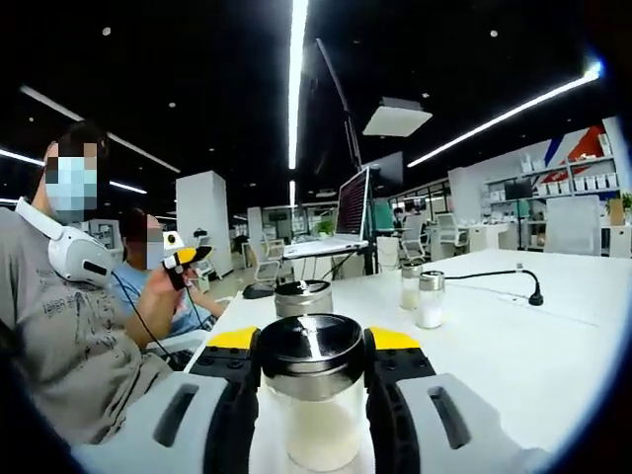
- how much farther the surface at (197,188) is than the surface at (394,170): 241 centimetres.
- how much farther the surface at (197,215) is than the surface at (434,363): 398 centimetres.
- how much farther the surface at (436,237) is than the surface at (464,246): 56 centimetres.
